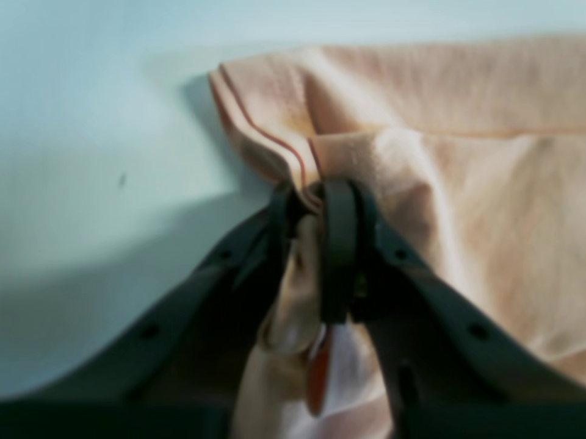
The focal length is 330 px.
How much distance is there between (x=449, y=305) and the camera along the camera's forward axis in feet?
0.216

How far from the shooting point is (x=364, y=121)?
0.396ft

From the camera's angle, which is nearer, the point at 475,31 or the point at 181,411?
the point at 181,411

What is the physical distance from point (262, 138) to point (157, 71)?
0.155 ft

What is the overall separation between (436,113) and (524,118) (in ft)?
0.130

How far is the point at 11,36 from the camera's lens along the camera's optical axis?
4.95 inches

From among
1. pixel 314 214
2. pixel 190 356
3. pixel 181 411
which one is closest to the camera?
pixel 181 411

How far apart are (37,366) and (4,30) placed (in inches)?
4.77

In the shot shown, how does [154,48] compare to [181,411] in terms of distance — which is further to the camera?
[154,48]

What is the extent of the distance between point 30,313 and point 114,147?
0.218 feet

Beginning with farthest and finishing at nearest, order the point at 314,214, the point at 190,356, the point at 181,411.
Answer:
the point at 314,214 → the point at 190,356 → the point at 181,411

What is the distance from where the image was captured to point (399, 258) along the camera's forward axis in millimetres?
87

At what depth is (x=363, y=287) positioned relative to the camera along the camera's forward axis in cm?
9.7

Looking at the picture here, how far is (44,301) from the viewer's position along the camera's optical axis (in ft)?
0.407

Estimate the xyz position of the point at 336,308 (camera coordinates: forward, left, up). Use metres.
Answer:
(0.096, -0.013, -0.026)

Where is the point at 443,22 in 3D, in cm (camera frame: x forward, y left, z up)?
(13.8, -6.5, 8.5)

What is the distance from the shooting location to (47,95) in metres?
0.125

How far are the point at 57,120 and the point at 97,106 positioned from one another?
15 millimetres

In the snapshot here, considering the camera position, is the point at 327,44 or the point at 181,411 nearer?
the point at 181,411

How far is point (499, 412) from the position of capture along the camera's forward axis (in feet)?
0.127

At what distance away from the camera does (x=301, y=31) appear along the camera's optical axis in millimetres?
129

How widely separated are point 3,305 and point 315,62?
143mm

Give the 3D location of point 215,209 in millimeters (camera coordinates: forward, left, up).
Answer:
(123, 28, 4)
